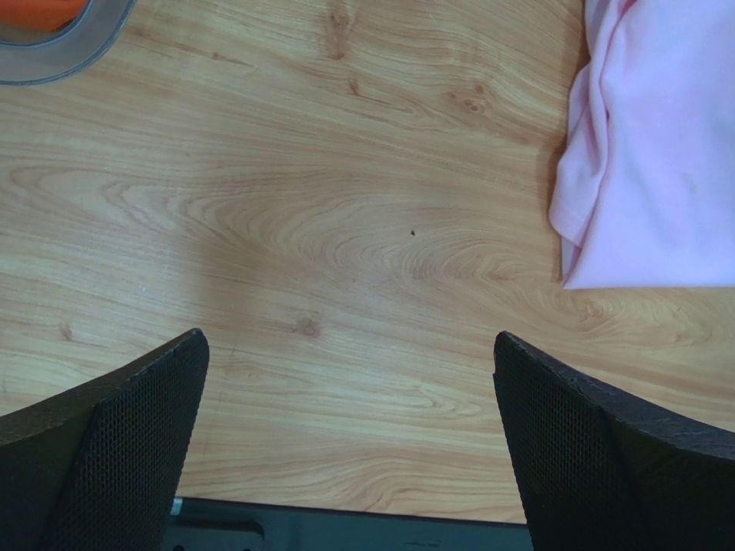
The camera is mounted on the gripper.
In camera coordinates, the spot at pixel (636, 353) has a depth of 36.9 centimeters.
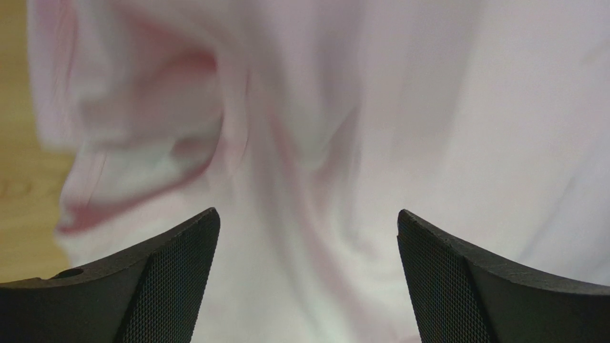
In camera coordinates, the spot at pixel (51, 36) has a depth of 12.3 centimeters.
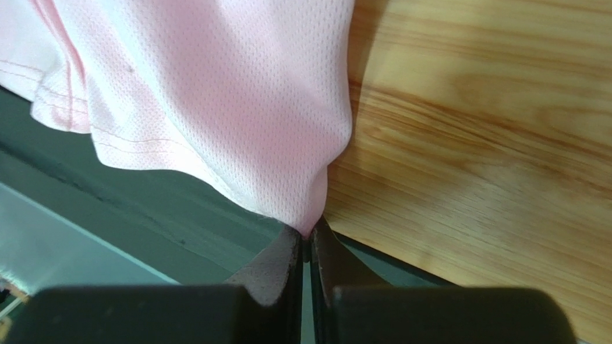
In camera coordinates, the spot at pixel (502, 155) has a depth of 9.6 centimeters.
